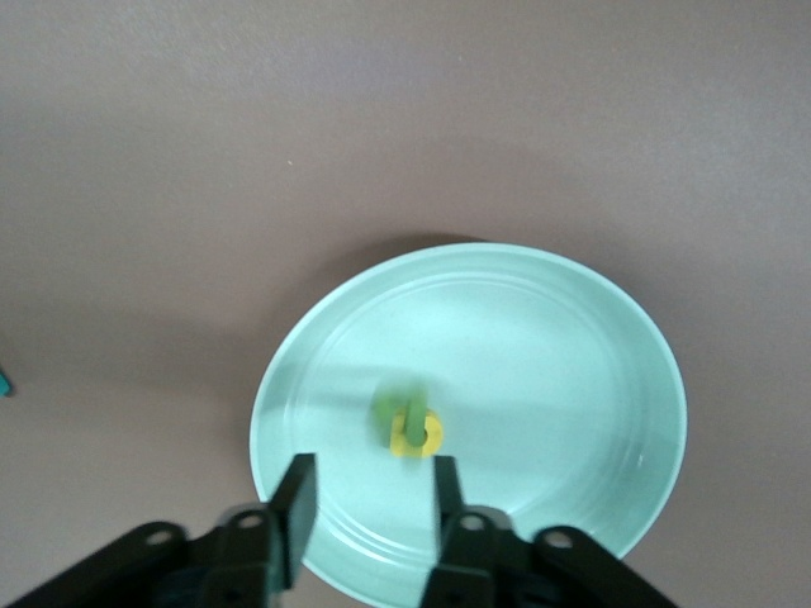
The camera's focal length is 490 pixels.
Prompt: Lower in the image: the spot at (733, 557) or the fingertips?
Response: The spot at (733, 557).

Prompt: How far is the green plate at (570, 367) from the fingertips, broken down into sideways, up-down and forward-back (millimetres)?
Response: right by 88, then up by 22, then forward by 70

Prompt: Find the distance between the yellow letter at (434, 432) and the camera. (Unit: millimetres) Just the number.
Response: 233

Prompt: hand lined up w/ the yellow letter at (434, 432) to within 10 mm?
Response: No.

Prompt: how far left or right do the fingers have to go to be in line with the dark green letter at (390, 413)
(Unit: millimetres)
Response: right by 3

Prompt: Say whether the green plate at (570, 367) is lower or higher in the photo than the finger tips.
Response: Higher.

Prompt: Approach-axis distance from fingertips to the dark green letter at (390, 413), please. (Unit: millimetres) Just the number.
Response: 74

